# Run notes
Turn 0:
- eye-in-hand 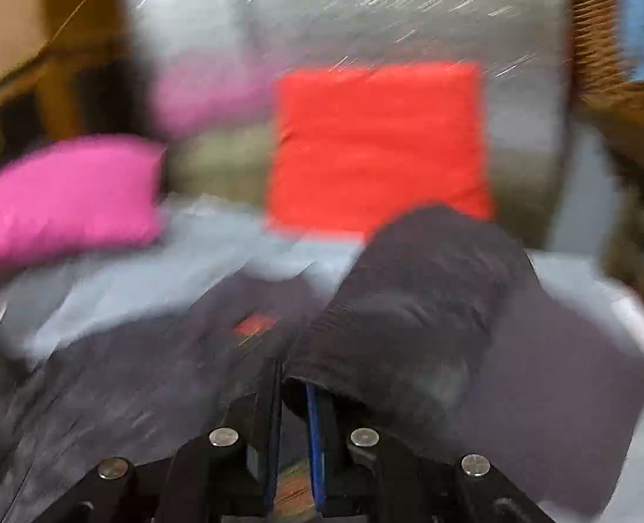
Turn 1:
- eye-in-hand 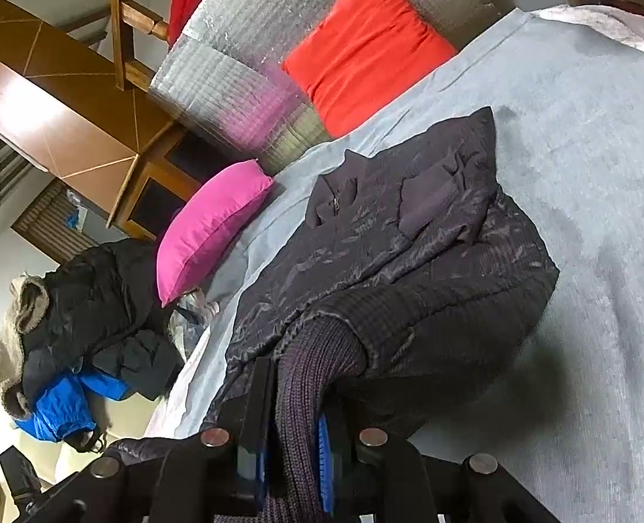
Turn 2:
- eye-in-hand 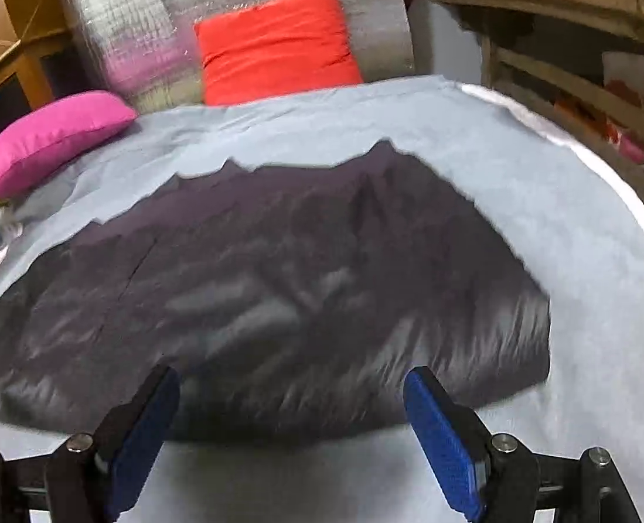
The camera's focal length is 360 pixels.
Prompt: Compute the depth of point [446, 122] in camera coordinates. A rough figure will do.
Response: 500 mm

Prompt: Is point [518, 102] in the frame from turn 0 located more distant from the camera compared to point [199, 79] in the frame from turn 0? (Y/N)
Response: N

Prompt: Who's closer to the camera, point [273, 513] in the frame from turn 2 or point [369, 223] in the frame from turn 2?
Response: point [273, 513] in the frame from turn 2

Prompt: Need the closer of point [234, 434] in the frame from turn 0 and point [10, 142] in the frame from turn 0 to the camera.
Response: point [234, 434] in the frame from turn 0

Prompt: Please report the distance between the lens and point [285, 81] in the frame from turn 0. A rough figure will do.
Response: 683 mm

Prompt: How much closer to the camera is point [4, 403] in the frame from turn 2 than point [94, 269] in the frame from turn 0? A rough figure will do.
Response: 263 mm

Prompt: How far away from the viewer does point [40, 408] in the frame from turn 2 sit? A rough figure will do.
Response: 183 mm

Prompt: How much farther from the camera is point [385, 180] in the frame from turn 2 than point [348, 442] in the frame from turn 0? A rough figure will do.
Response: 230 mm

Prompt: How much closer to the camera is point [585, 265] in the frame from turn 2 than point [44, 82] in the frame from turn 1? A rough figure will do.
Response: 611 mm

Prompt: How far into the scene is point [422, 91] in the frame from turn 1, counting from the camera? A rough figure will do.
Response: 649 mm

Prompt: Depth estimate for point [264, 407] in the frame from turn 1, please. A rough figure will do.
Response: 88 mm

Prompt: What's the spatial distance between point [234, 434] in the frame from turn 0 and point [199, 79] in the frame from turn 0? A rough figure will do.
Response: 843 mm

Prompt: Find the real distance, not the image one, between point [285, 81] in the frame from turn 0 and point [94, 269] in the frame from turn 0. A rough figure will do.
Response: 519 mm

